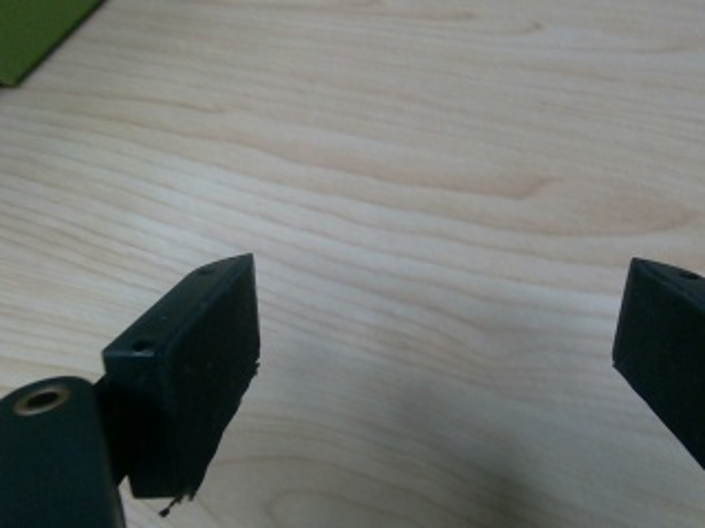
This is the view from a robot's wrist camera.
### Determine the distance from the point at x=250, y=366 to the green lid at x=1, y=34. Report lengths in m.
0.204 m

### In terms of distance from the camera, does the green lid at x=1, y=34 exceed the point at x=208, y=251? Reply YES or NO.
YES

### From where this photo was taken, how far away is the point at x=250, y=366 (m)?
0.094 m

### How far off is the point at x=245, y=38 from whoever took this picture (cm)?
23.1 cm

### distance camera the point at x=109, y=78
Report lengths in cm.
22.1 cm

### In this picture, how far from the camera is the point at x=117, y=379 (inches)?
2.6 in

